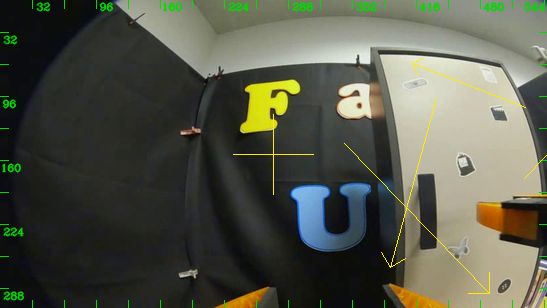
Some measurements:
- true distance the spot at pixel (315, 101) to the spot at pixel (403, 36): 85.0 cm
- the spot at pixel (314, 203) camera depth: 80.5 cm
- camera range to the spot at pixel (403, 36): 99.8 cm
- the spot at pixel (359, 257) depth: 68.5 cm
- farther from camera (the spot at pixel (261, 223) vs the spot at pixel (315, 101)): The spot at pixel (315, 101)
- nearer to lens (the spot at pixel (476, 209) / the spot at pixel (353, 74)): The spot at pixel (476, 209)
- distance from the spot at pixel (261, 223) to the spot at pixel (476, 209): 76.5 cm
